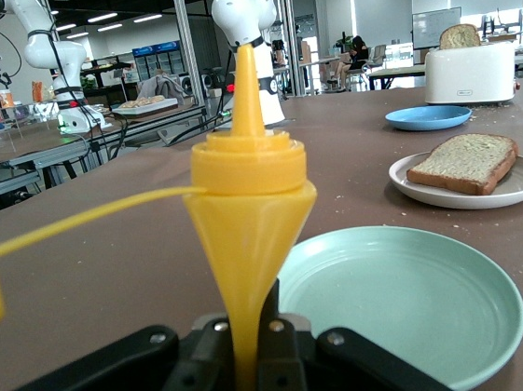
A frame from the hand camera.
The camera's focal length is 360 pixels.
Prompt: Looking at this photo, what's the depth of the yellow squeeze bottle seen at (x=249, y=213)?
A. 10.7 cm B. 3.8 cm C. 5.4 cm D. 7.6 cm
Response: A

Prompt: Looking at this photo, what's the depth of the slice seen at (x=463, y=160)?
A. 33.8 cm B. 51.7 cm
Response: B

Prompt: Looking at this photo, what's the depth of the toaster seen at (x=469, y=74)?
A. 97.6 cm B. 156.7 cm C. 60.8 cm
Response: A

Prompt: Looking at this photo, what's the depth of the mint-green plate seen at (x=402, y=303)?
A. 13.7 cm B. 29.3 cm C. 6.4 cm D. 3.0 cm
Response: B

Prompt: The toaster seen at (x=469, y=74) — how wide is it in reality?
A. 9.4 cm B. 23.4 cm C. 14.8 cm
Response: C

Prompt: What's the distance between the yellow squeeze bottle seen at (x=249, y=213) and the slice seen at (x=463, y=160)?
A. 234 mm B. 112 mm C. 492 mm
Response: C

